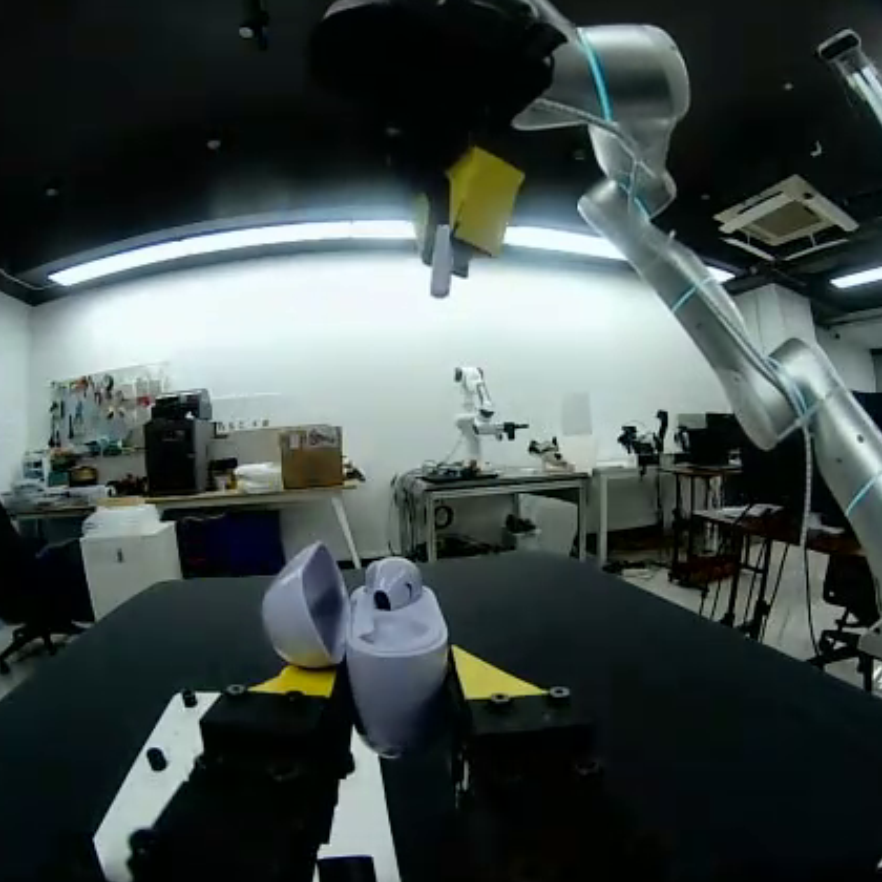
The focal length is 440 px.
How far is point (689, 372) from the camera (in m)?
3.35
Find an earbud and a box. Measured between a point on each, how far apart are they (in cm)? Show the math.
Earbud: at (395, 586), depth ~ 11.0 cm
Box: at (311, 448), depth ~ 243.8 cm
Gap in the image plane ~ 56.5 cm
Depth gap = 243.8 - 11.0 = 232.8 cm
Distance = sqrt(gap in the image plane**2 + depth gap**2) = sqrt(56.5**2 + 232.8**2) = 239.6 cm
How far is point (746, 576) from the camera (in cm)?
227.9
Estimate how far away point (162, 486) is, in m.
2.48
